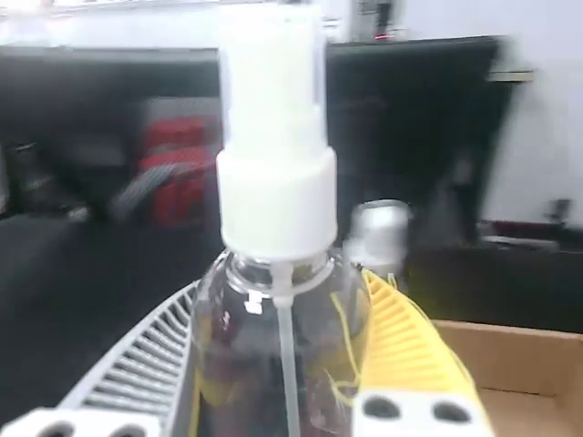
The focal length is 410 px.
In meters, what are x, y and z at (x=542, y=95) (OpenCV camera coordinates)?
(0.896, -0.405, 1.423)

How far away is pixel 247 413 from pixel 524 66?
1686mm

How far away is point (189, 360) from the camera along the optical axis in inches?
3.66

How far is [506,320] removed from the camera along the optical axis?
1.142ft

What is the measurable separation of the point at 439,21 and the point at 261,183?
166.1 centimetres

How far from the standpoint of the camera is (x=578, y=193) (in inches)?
58.13

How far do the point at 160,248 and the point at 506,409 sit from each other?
36.5 cm

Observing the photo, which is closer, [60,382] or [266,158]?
[266,158]

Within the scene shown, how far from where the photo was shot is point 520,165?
4.996 ft

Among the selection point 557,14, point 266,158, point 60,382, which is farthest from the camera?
point 557,14

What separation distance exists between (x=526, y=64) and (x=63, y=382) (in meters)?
1.640

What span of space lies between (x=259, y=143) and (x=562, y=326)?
367 mm

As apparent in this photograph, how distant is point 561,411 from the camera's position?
0.863 feet

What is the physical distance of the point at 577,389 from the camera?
0.251m

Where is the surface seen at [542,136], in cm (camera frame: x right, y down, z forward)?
(92.4, -27.2, 146.8)

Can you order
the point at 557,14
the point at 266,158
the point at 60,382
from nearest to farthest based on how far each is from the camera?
the point at 266,158 → the point at 60,382 → the point at 557,14

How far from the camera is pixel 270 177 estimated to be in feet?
0.242

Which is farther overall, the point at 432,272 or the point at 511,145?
the point at 511,145

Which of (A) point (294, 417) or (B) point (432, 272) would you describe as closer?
(A) point (294, 417)

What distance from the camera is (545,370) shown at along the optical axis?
25.5 centimetres

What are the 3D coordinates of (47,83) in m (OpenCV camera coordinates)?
(-0.224, -0.125, 0.400)

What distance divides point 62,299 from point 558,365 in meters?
0.412

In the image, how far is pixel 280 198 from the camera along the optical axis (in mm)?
75
